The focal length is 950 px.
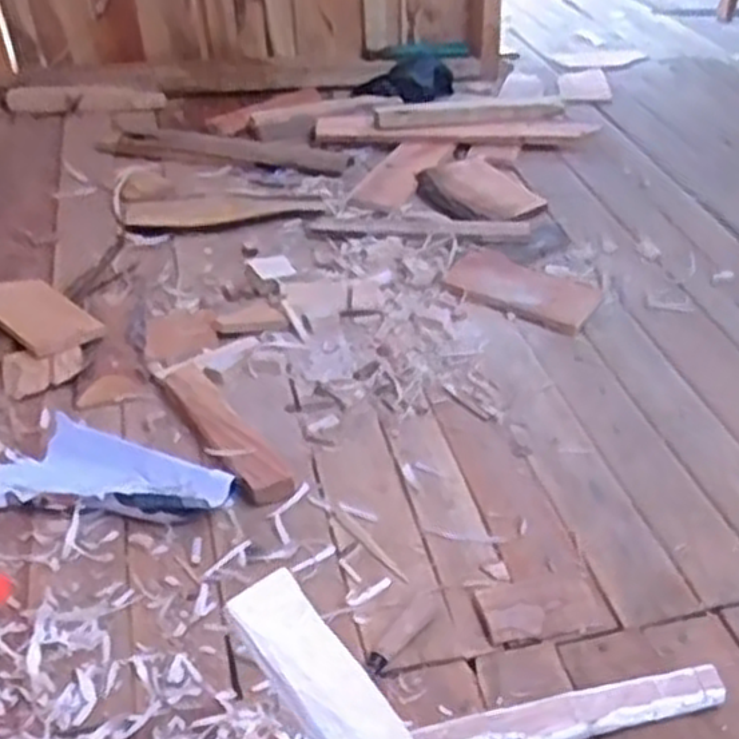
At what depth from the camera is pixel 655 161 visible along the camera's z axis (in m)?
1.921

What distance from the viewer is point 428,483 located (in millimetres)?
1094

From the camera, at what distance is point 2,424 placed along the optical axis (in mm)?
1224

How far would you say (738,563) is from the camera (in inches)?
37.82

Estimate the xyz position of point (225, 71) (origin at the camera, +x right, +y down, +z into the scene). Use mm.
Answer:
(-297, -626, 2276)

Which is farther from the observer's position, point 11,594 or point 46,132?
point 46,132

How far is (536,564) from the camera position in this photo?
3.204 feet

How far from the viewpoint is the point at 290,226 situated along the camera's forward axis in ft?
5.473

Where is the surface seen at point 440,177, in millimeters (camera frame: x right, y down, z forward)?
(138, -339, 1819)

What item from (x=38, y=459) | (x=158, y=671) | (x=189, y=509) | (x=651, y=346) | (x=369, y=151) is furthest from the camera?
(x=369, y=151)

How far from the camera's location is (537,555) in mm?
989

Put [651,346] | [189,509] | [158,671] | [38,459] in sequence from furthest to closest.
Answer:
[651,346] > [38,459] > [189,509] > [158,671]

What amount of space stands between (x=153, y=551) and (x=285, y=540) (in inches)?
5.34

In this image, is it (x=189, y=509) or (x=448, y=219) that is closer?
(x=189, y=509)

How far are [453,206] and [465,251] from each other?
222 mm

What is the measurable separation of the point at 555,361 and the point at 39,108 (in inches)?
50.80

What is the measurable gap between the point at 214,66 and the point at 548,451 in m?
1.448

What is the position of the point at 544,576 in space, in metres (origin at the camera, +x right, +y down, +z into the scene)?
(0.182, 0.215, 0.954)

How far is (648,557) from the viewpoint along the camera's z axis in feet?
3.191

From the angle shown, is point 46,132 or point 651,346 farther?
point 46,132

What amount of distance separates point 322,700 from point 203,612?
64.5 cm

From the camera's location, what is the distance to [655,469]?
1.109 meters

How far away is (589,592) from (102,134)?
1440 millimetres
